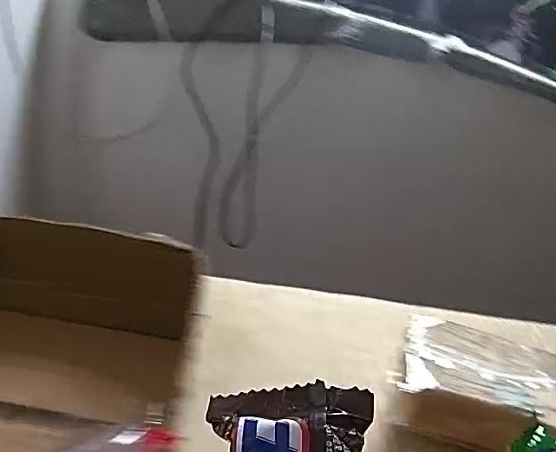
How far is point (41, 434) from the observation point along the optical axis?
22.5 centimetres

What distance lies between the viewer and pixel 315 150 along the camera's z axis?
67.7 centimetres

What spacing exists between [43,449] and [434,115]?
0.60 m

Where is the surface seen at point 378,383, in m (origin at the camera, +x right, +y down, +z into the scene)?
(0.063, 0.096, 0.317)

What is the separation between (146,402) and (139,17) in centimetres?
48.6

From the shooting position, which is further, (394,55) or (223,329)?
(394,55)

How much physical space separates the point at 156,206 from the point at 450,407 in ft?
1.72

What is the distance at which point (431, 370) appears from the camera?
0.899 feet

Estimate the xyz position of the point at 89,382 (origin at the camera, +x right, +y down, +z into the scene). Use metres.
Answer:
(-0.102, 0.080, 0.265)

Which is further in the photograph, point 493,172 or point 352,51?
point 493,172

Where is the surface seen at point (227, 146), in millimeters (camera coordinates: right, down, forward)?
(-63, -102, 672)

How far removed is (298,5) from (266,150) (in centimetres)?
18.9

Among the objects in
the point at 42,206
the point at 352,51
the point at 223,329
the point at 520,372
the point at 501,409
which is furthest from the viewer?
the point at 42,206

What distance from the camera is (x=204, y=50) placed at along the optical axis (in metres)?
0.62

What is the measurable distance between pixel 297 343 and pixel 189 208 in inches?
16.00

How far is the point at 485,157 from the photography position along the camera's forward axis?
696mm

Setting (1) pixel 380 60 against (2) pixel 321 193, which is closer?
(1) pixel 380 60

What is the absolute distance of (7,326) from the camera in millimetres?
289

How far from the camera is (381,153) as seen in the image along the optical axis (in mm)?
684

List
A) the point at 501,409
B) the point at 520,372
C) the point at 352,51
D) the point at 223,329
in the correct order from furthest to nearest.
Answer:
the point at 352,51
the point at 223,329
the point at 520,372
the point at 501,409

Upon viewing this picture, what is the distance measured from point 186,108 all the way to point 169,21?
0.11 m

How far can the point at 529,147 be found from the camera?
694 millimetres

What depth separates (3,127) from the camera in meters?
0.53
